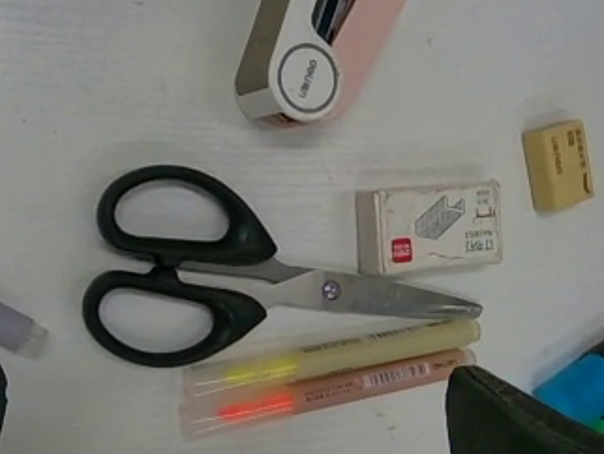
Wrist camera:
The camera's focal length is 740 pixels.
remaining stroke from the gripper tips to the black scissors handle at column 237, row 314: 68 millimetres
